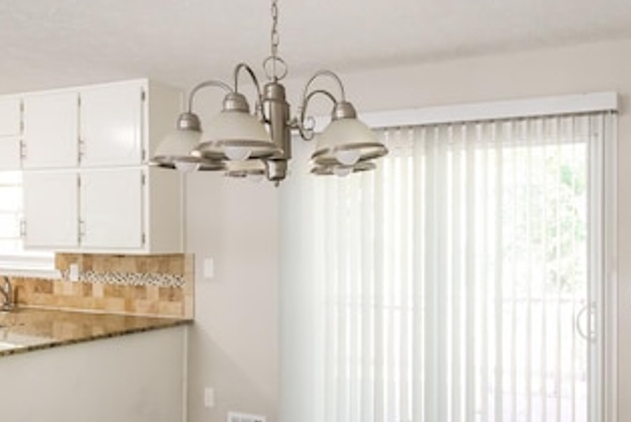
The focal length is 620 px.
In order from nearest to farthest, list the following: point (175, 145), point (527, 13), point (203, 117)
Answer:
point (175, 145), point (527, 13), point (203, 117)

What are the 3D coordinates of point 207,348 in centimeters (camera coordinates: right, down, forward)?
(-69, 92, 415)

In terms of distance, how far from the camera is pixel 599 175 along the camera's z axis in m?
2.94

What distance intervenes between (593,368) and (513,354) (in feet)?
1.33

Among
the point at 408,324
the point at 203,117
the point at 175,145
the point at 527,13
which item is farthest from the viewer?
the point at 203,117

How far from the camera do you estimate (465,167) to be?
10.8ft

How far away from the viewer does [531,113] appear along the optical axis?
3074 millimetres

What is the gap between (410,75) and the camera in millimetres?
3545

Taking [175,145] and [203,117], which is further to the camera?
[203,117]

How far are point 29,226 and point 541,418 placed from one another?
3.52 m

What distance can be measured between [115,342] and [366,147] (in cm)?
260

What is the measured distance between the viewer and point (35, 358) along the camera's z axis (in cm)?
332

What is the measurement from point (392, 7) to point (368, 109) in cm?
98

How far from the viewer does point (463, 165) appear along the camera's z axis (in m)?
3.30

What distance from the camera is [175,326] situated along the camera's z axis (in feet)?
13.6

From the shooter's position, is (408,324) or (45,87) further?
(45,87)

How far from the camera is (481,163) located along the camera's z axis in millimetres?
3250

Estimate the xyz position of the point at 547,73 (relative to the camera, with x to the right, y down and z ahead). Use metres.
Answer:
(1.21, -0.71, 3.14)

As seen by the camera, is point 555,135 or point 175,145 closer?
point 175,145

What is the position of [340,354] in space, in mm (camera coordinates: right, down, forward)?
(156, 844, 3573)

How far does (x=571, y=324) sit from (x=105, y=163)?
2.98 m

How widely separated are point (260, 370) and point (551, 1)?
2684 mm

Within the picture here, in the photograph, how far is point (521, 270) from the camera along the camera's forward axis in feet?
10.2
